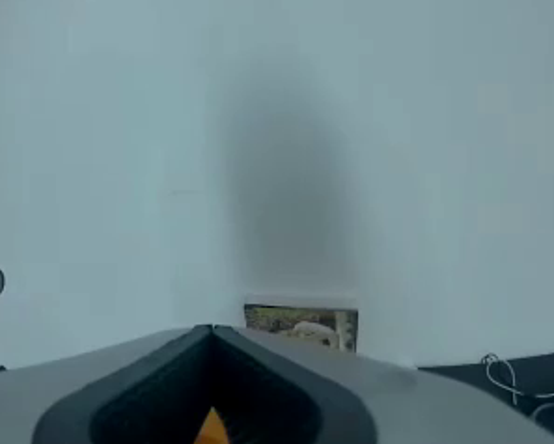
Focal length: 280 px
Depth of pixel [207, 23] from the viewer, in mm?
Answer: 467 mm
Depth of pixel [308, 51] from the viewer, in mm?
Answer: 447 mm
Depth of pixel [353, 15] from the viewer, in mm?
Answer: 417 mm
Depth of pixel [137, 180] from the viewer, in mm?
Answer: 575 mm
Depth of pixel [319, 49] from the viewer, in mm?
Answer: 443 mm
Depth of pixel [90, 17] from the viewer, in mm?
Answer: 510 mm
